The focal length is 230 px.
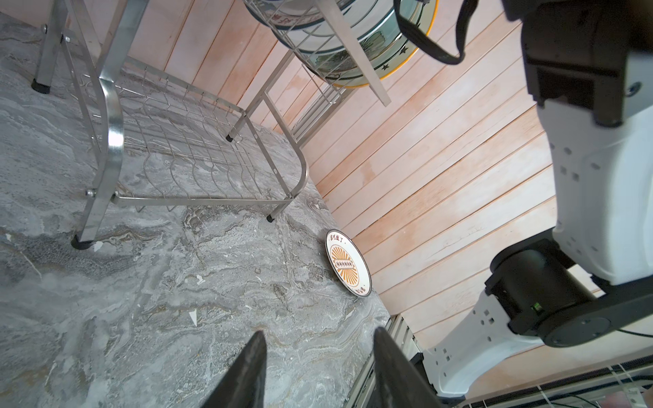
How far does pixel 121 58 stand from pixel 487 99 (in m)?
0.79

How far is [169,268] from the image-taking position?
29.9cm

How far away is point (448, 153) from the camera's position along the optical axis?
681mm

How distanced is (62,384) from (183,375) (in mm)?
95

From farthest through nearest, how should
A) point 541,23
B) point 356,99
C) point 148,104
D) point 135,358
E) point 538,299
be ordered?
point 356,99 → point 148,104 → point 538,299 → point 135,358 → point 541,23

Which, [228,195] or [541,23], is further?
[228,195]

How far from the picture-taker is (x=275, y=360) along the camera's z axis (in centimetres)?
33.6

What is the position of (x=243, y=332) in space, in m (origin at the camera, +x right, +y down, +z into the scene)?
(-0.110, 0.164, 0.324)

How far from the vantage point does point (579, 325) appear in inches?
8.97

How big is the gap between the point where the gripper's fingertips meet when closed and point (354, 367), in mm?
431

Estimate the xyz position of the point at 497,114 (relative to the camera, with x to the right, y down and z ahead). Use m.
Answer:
(0.486, -0.243, 0.629)

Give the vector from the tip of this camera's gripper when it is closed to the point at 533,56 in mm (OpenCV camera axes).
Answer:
(141, -145, 57)

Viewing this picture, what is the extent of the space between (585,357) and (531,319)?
0.55 m

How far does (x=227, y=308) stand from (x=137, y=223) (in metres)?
0.16

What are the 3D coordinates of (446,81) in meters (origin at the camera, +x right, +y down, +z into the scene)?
(0.374, -0.355, 0.680)

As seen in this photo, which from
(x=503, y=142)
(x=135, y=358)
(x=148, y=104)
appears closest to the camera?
(x=135, y=358)

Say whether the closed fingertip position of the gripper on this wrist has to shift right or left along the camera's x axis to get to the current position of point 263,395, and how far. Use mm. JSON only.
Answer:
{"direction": "left", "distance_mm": 22}

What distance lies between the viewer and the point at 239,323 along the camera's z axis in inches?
12.88

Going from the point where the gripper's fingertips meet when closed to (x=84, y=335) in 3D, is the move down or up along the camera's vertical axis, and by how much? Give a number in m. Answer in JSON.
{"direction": "down", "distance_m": 0.060}

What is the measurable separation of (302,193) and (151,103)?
0.40 metres

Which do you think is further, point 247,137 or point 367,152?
point 367,152

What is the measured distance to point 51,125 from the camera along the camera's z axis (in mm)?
290

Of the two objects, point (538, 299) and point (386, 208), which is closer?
point (538, 299)

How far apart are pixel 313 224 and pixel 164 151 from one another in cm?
37.8

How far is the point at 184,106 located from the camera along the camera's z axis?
51.0 centimetres

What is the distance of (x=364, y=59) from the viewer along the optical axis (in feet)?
0.82

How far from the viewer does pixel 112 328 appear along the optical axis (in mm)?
228
